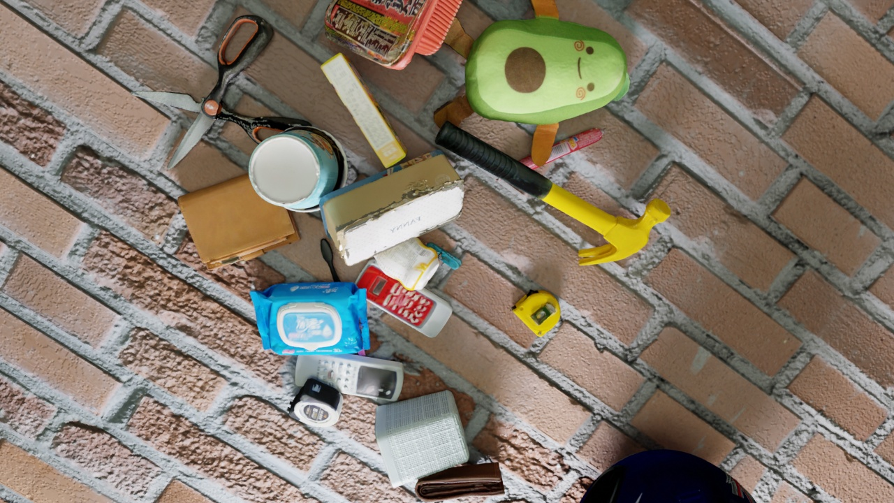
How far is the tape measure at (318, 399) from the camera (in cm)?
88.8
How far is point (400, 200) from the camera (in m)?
0.751
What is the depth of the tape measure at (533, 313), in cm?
87.8
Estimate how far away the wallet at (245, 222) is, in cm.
83.7
